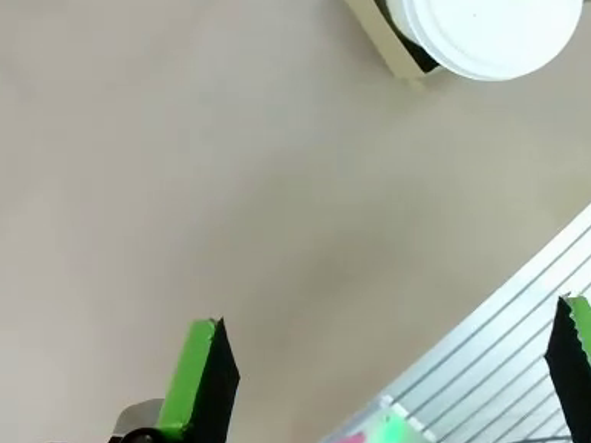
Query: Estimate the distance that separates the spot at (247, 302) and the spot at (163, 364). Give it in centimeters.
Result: Roughly 9.6 cm.
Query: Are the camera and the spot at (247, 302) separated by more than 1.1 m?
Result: No.
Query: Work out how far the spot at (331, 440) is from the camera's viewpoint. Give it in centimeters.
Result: Somewhere near 63.7 cm.
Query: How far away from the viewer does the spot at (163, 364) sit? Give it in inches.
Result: The camera is 18.2 in from the spot at (163, 364).
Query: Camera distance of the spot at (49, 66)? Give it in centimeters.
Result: It's 39.9 cm away.
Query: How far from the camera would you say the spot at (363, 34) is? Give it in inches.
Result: Depth: 15.6 in.
